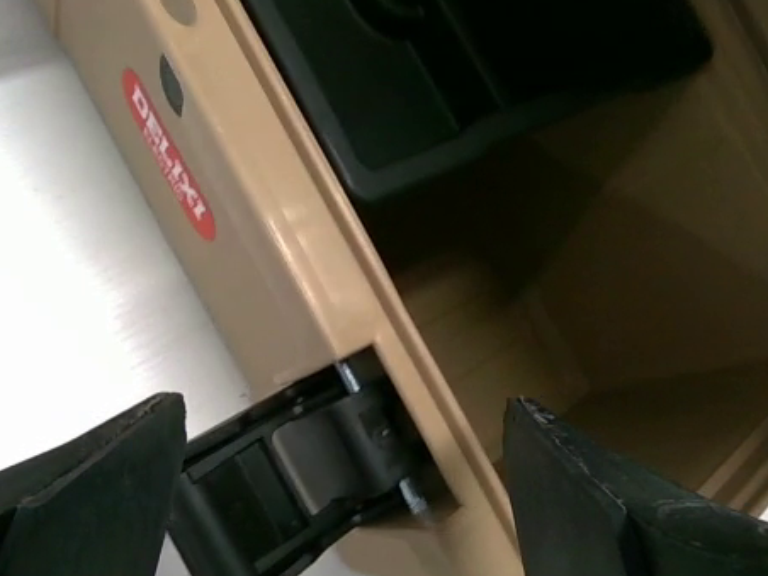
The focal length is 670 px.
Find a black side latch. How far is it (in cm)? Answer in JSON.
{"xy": [318, 461], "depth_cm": 18.1}
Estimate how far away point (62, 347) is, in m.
0.302
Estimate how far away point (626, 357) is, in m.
0.371
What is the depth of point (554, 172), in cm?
34.6
